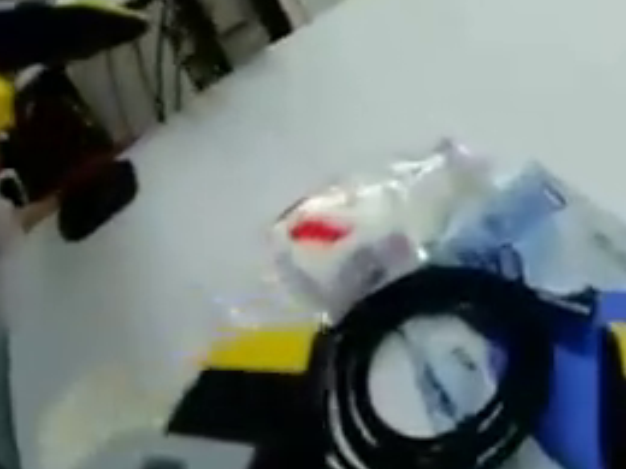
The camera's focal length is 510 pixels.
1. the spot at 258,109 further than 680 mm from cam
Write 1 for yes and 0 for no.
0
2. The spot at 605,251 is how far from the camera (mm)?
197 mm
3. Could you estimate how far the spot at 400,212 is from the camera (mm)?
231 mm
4. which one closer to camera, the spot at 506,171 or the spot at 403,460?
The spot at 403,460
5. Is the spot at 352,431 or the spot at 521,157 the nearer one?
The spot at 352,431
